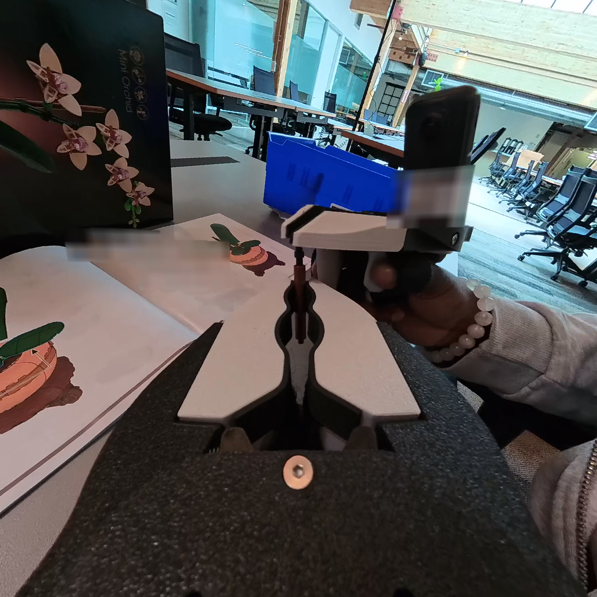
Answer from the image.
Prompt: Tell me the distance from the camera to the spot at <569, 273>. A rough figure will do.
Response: 303cm.

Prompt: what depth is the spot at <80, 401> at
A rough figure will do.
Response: 14cm.

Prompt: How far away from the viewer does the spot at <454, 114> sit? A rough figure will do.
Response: 17cm.

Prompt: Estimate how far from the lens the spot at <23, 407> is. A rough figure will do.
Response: 14cm.

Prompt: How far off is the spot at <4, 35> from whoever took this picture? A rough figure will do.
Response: 16cm.

